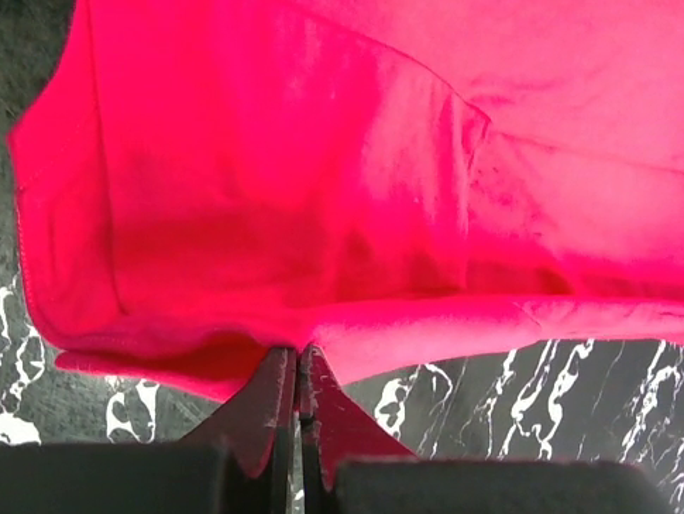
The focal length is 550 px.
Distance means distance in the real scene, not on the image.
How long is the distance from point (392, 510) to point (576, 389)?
47.1 cm

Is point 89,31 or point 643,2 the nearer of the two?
point 89,31

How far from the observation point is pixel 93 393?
25.1 centimetres

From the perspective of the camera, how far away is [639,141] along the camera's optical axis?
1.249ft

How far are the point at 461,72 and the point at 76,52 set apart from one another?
0.18 meters

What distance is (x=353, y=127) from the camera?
0.871 ft

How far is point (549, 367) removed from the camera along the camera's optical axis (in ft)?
1.39

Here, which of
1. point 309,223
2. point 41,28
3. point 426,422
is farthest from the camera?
point 426,422

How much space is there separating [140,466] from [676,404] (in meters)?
0.63

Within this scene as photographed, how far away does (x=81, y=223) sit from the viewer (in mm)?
220

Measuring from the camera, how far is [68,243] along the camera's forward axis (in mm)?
219

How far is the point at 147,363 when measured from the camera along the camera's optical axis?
214 millimetres

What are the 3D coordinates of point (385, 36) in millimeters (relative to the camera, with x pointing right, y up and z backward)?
(20, 102, -261)

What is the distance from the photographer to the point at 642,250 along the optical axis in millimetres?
424

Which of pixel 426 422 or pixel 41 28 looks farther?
pixel 426 422

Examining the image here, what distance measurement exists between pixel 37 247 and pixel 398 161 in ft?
0.56

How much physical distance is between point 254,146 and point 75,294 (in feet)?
0.33

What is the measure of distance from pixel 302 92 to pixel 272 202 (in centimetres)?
5.1

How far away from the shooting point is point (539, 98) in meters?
0.32

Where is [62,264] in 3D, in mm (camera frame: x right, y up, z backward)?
(-115, -3, -220)

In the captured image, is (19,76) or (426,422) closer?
(19,76)

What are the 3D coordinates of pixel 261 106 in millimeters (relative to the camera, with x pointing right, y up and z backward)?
(-35, 65, -241)

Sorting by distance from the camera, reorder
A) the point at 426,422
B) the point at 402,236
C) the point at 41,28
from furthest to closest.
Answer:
the point at 426,422 > the point at 402,236 > the point at 41,28
